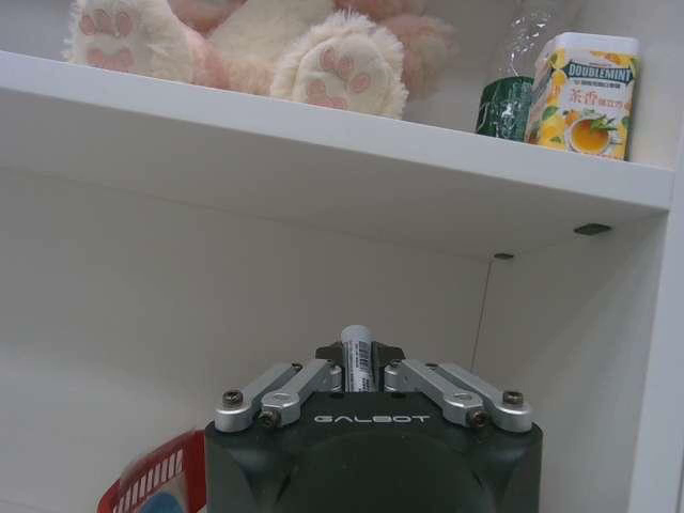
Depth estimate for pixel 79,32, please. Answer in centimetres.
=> I'd estimate 21.6 centimetres.
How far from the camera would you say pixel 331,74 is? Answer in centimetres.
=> 20.7 centimetres.
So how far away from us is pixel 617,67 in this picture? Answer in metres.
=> I'd estimate 0.212 metres.
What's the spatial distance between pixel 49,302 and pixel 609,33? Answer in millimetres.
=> They're about 530 millimetres apart.
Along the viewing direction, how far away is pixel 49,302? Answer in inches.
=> It's roughly 16.9 inches from the lens.
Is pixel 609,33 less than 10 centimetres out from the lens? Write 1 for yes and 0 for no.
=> 0
